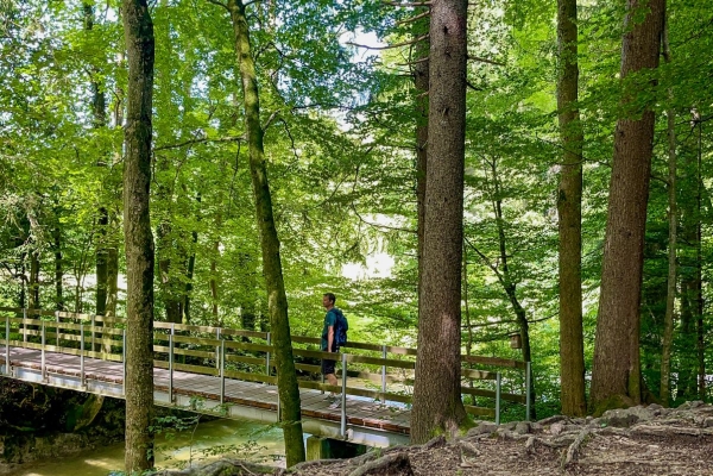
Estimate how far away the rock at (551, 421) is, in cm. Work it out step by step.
Endpoints: (538, 423), (565, 416)
Actual span: about 25.3 cm
Span in pixels = sqrt((565 - 538)^2 + (423 - 416)^2) = 28 px
Focal length: about 510 px
Depth = focal length * actual span / span in pixels = 510 * 25.3 / 28 = 460.8 cm
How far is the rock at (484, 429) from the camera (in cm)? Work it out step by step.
Endpoints: (467, 431), (498, 426)
Actual span: about 26.9 cm
Span in pixels = sqrt((498 - 467)^2 + (431 - 426)^2) = 31 px
Depth = focal length * actual span / span in pixels = 510 * 26.9 / 31 = 442.5 cm
